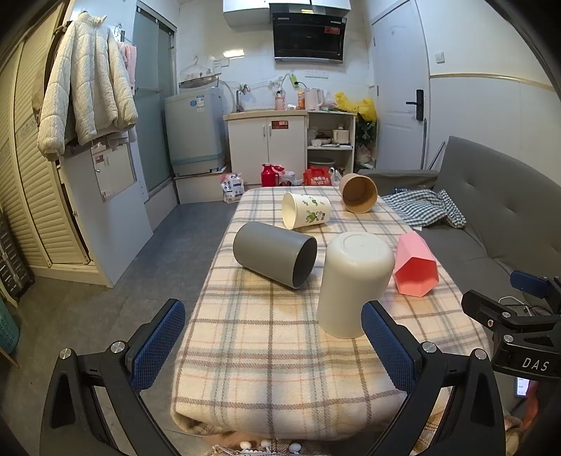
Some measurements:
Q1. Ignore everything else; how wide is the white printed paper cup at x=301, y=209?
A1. Approx. 6 centimeters.

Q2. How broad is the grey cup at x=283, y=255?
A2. Approx. 7 centimeters.

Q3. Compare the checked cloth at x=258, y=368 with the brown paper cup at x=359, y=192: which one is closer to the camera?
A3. The checked cloth.

